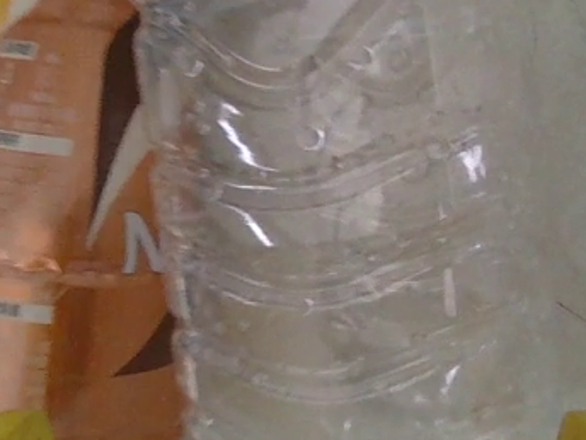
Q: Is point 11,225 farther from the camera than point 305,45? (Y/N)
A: Y.
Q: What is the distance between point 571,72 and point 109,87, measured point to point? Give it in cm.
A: 8.9cm.
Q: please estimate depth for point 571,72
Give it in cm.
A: 12.9cm.
